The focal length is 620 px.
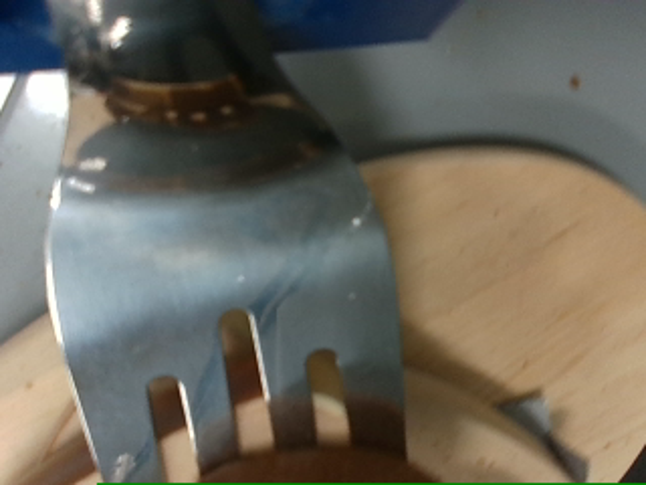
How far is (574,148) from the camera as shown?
13.6 cm

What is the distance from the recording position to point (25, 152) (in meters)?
0.12

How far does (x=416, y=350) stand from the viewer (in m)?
0.13

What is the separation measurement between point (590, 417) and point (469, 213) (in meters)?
0.06

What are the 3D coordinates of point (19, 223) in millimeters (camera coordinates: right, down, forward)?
(-60, -3, 119)

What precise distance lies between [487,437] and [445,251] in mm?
35

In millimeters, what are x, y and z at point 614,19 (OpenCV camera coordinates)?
(58, -45, 128)

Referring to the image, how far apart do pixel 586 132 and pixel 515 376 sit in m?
0.06

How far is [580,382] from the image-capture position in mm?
139

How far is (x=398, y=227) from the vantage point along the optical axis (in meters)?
0.12

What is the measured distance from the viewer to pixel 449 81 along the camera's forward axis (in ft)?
0.41

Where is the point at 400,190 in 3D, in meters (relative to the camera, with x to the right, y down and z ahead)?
(0.013, -0.009, 0.114)

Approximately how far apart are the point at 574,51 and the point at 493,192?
0.122 feet

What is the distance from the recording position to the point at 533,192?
12.0 centimetres

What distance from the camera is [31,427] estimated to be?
0.370 feet

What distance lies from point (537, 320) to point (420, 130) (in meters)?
0.05

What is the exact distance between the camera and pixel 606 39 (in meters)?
0.13

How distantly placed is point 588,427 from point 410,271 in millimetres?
62
